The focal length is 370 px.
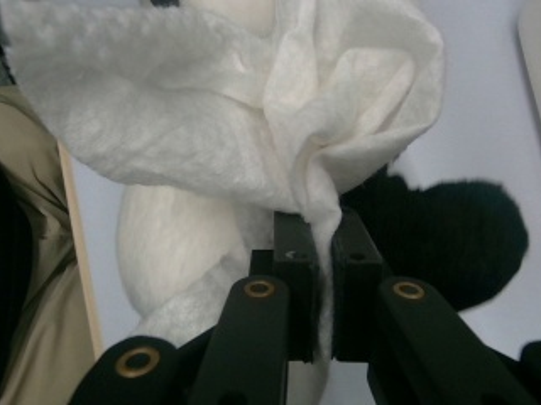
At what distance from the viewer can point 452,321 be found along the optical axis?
61 millimetres

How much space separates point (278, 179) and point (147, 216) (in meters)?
0.063

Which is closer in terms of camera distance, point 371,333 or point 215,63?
point 371,333

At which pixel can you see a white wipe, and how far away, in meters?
[239,118], 0.108 meters

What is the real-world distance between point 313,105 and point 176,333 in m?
0.076

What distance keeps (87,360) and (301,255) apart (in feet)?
1.096

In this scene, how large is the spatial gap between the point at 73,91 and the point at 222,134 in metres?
0.038

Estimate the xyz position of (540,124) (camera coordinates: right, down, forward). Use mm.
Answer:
(204, -60, 274)

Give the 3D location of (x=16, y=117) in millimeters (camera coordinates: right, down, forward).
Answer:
(-251, -84, 363)

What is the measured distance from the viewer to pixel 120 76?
9.5cm

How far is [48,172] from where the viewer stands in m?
0.365

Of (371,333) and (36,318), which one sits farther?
(36,318)

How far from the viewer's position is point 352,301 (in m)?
0.076

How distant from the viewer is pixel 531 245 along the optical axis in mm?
247

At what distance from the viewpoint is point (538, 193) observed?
258 mm

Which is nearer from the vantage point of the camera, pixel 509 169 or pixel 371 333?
pixel 371 333

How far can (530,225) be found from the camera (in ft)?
0.823

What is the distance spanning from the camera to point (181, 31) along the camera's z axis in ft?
0.320
